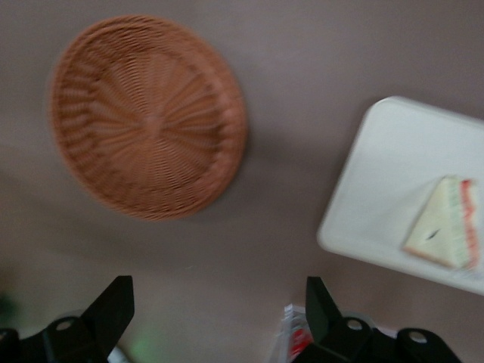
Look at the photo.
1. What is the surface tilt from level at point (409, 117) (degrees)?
0
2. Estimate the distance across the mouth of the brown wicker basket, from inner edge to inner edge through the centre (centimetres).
27.3
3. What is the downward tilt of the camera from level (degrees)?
71
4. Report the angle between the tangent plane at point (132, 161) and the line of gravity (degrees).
87
